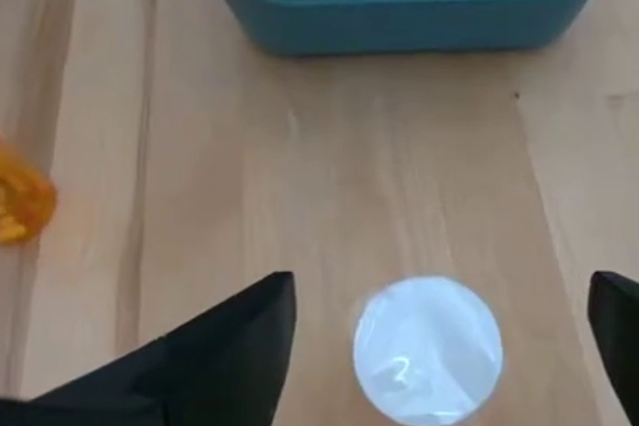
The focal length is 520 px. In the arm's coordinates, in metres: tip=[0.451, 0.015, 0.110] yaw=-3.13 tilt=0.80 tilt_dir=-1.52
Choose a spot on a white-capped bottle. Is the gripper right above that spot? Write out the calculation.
White-capped bottle: pixel (427, 356)
Where the gripper would land: (431, 335)
Offset right in the picture ~ -0.001 m
Offset up in the picture ~ -0.006 m
Picture right, in the arm's axes = (cos(yaw), sin(yaw)) = (cos(-3.13), sin(-3.13)) = (-1.000, -0.012)
Picture up, in the arm's axes = (-sin(yaw), cos(yaw)) = (0.012, -1.000)
Move = offset right * picture right + offset up * picture up = -0.001 * (-1.000, -0.012) + (-0.006) * (0.012, -1.000) = (0.001, 0.006) m
Goal = tip + move = (0.451, 0.015) + (0.001, 0.006) = (0.452, 0.021) m
Distance to move = sqrt(0.001**2 + 0.006**2) = 0.006 m
Lined up (within 0.02 m)? 0.006 < 0.02, so yes
